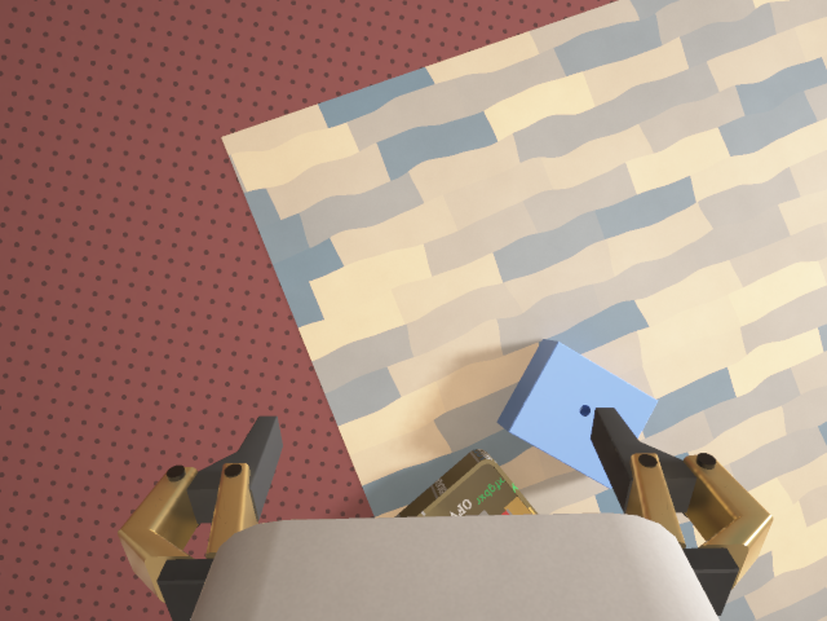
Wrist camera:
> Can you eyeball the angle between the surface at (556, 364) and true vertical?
89°
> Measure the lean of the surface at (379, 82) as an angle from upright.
87°
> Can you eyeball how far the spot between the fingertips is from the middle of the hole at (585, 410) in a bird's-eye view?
10 centimetres
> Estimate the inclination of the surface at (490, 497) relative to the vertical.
90°
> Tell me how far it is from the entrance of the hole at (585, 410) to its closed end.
1 centimetre
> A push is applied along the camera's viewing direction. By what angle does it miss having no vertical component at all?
83°
